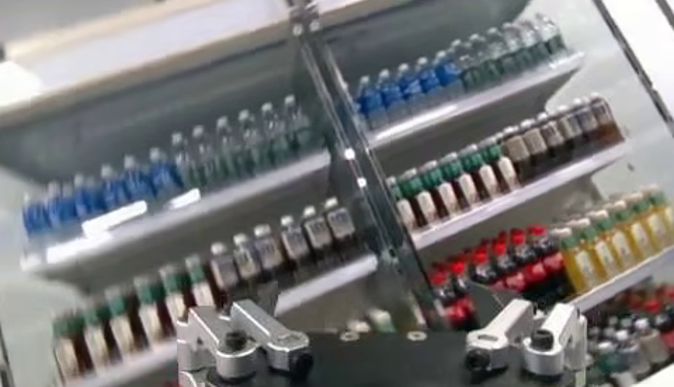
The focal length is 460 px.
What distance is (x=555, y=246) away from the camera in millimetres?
1400

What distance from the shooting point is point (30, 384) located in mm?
1132

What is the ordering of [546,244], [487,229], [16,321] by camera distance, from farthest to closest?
[487,229] > [546,244] > [16,321]

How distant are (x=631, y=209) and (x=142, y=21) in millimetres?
1604

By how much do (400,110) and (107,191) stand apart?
92.3 cm

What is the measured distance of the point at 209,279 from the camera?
1.308m

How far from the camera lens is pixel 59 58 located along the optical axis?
1253mm

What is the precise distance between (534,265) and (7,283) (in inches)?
57.41

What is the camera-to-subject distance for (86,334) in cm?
122.3

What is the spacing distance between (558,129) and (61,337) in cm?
160.4

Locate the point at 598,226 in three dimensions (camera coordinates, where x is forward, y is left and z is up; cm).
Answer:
(142.7, -82.5, -10.3)

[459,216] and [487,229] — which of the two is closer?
[459,216]

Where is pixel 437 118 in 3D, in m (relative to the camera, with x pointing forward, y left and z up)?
(1.482, -0.327, 0.245)

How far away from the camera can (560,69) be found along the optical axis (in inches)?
61.95

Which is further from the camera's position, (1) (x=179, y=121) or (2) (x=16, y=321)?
(1) (x=179, y=121)

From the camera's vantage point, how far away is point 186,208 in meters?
1.346

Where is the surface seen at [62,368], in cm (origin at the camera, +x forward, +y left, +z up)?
(120.5, 70.2, -44.6)

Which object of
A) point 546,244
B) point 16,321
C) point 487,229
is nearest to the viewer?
point 16,321

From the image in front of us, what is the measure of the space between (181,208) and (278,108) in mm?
434

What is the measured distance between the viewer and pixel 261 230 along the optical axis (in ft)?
4.416

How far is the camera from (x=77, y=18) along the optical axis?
2090mm

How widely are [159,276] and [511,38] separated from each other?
138.8cm

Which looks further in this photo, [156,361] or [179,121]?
[179,121]
